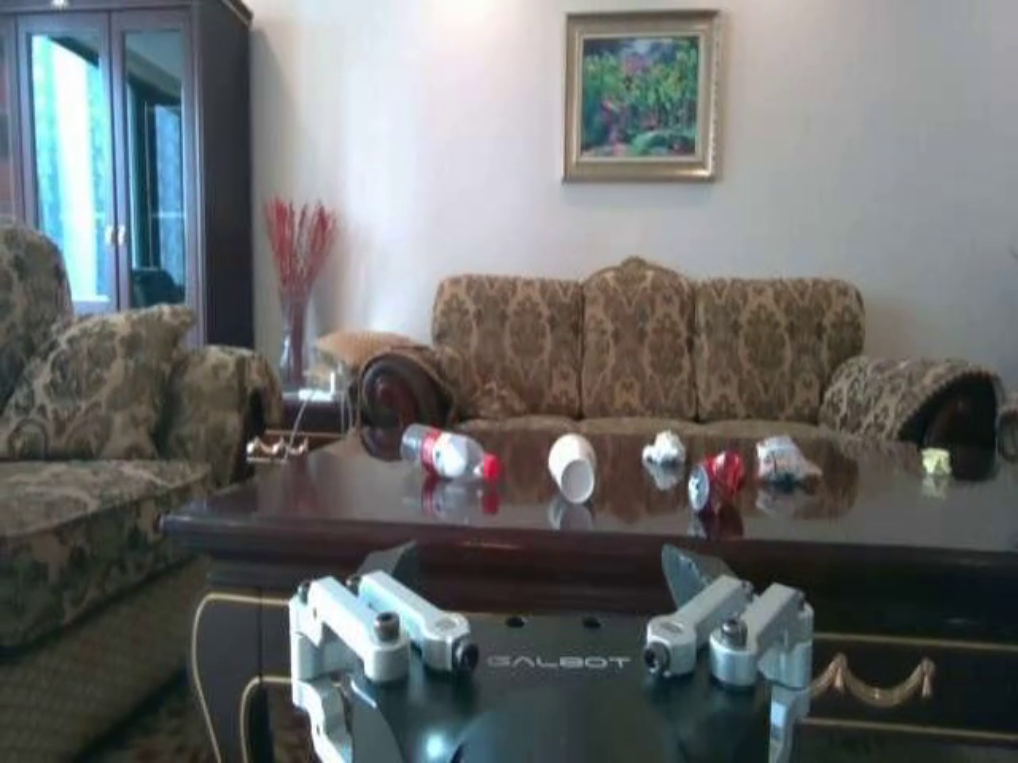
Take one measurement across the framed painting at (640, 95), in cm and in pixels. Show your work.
Real size: about 83.7 cm
Edges: (565, 95), (719, 95)
Apparent size = 719 - 565 = 154 px
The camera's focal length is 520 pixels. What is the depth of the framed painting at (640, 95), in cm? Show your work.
Distance = focal length * real size / apparent size = 520 * 83.7 / 154 = 282.6 cm
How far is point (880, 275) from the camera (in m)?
2.75
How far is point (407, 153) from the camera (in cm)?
301.2
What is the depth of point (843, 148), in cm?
275.4
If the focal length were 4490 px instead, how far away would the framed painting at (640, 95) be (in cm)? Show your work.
Distance = focal length * real size / apparent size = 4490 * 83.7 / 154 = 2440.3 cm
